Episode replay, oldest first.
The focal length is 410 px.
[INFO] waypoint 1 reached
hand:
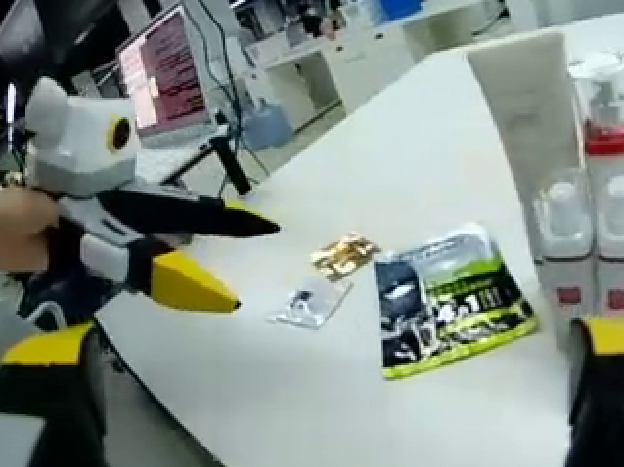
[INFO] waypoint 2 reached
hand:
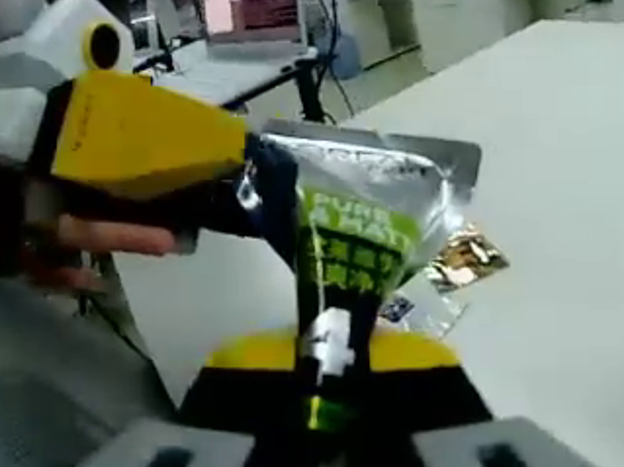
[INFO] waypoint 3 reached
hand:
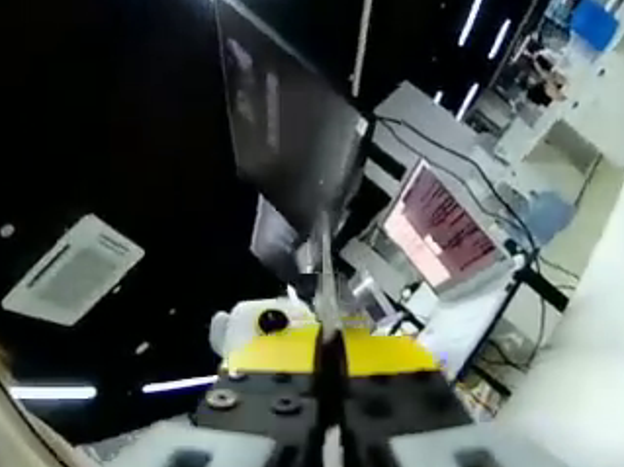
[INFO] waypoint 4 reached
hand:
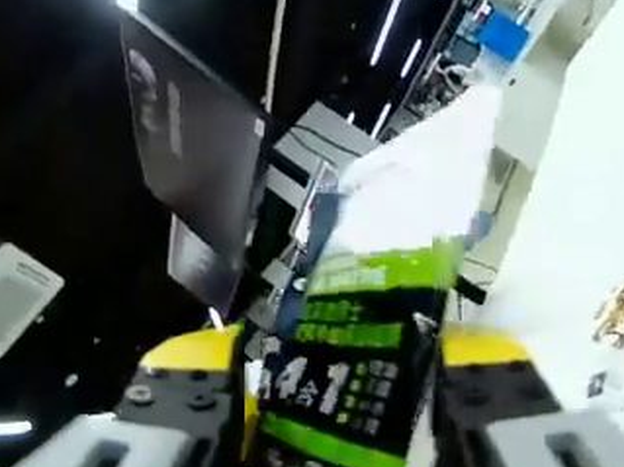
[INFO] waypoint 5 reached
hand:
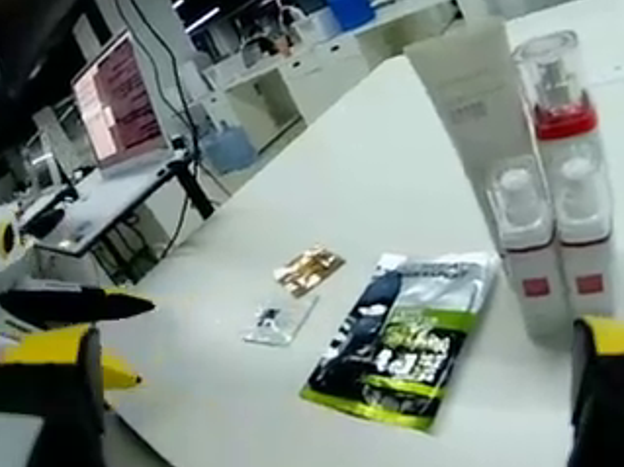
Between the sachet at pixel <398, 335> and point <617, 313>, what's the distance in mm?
157 mm
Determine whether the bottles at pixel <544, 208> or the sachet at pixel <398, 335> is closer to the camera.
the bottles
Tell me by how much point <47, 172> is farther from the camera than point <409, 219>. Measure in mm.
1001 mm
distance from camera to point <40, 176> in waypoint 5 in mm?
1460 mm
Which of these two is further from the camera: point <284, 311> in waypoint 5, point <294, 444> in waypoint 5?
point <284, 311> in waypoint 5
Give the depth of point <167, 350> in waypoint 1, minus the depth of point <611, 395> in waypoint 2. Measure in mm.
253 mm
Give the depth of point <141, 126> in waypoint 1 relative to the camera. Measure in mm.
865 mm
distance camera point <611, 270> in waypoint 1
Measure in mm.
172 mm
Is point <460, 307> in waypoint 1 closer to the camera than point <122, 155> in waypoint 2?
no
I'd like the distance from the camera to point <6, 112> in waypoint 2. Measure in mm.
118 mm
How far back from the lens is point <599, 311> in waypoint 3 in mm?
482 mm
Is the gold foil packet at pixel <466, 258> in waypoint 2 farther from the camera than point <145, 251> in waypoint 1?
yes
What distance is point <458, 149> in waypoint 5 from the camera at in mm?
233 mm
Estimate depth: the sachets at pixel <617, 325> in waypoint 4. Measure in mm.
288 mm
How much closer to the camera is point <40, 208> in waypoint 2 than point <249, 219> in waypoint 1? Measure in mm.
180 mm
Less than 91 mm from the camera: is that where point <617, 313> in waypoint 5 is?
no
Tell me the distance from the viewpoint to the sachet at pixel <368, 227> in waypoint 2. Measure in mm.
118 mm
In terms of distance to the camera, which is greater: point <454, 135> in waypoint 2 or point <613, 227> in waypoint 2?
point <454, 135> in waypoint 2
